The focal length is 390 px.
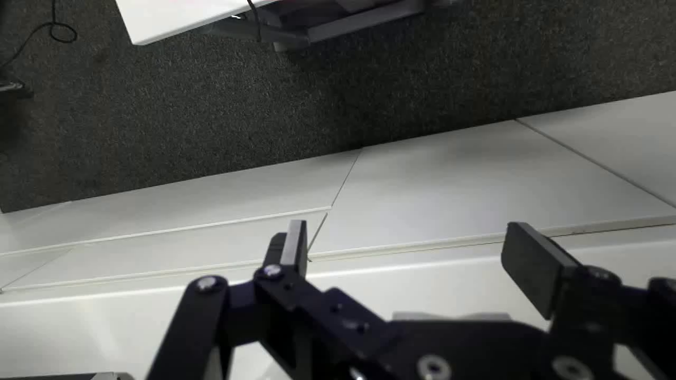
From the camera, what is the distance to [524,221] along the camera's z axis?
0.467 m

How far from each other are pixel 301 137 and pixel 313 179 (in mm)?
393

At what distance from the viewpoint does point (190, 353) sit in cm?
8.5

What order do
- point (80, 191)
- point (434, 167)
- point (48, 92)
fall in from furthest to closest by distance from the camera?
point (80, 191)
point (48, 92)
point (434, 167)

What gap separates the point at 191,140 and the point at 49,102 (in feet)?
1.846

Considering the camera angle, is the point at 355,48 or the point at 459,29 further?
the point at 355,48

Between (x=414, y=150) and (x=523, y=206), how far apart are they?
1.674ft

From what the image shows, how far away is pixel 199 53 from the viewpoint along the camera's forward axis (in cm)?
126.5

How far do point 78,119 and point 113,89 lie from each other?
0.200 meters

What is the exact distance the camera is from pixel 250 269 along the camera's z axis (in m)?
0.509

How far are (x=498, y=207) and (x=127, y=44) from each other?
1311mm

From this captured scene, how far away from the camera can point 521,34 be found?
1.070 meters

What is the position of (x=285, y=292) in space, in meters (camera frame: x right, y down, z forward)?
(-0.015, 0.028, 0.108)

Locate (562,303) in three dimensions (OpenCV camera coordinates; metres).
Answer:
(0.058, 0.029, 0.101)

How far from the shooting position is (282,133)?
1.304 meters

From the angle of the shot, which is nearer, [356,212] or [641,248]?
[641,248]

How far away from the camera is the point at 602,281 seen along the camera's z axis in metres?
0.118

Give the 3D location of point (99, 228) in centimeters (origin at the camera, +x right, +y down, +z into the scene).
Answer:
(-57.5, 8.8, 92.5)

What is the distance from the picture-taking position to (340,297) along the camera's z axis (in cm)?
10.0

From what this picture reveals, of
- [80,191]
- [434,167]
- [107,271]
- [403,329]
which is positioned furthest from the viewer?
[80,191]

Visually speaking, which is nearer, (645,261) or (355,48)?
(645,261)

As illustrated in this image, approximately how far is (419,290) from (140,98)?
1.279m

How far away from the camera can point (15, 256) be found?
0.843m
